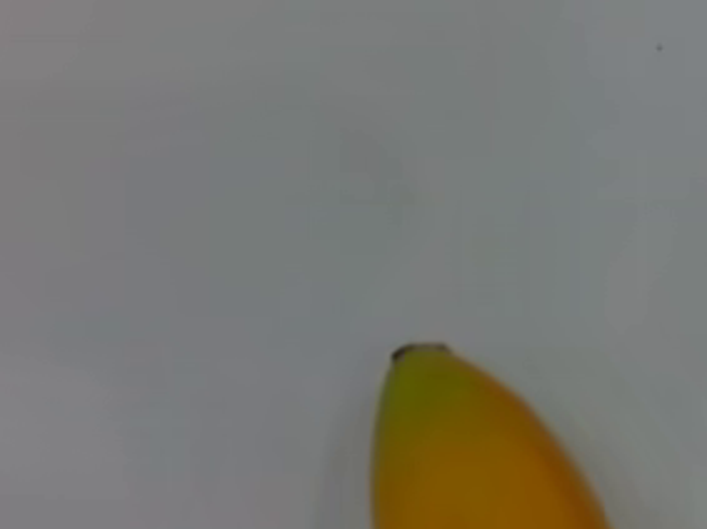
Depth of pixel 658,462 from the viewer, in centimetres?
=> 24.8cm
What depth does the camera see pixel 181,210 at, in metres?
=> 0.292m
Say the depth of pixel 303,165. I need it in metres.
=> 0.295m
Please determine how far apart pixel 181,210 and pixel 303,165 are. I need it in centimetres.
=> 2.5cm
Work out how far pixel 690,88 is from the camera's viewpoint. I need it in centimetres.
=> 29.6cm
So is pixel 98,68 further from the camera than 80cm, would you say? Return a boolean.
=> false
